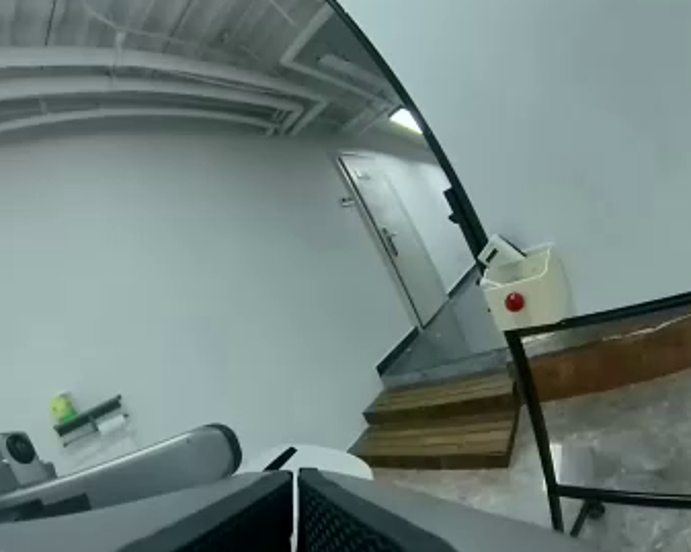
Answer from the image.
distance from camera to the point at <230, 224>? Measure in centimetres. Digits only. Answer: 185
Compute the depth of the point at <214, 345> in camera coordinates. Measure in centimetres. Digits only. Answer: 144
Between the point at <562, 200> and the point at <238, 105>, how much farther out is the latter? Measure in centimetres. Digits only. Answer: 171
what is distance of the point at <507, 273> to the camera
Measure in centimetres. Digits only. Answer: 54
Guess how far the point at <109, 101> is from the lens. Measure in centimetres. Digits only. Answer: 139
